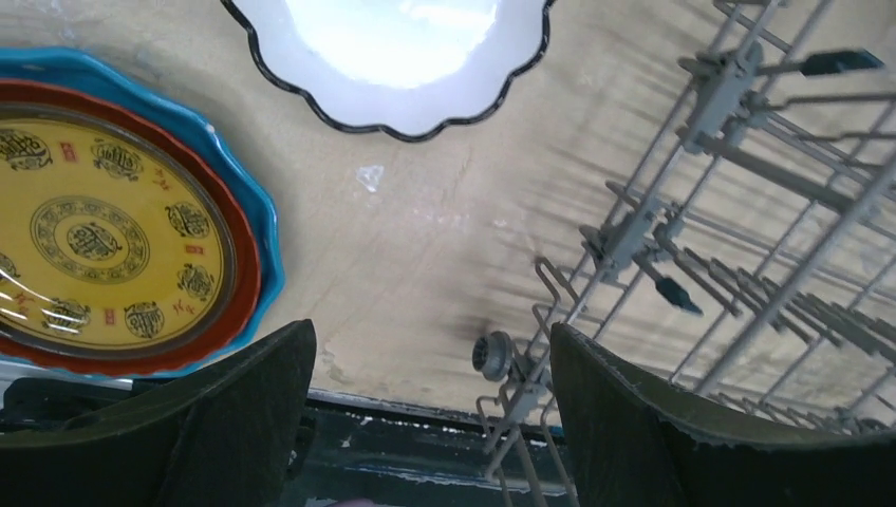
A card covers exactly one half of the image, left or right. Which half must it be if the part of the dish rack near (633, 247) is hidden?
Answer:
right
Compared with the spot now at the image centre, does the yellow plate near (116, 245) slip out of the picture later or earlier when the camera turns right?
Answer:
earlier
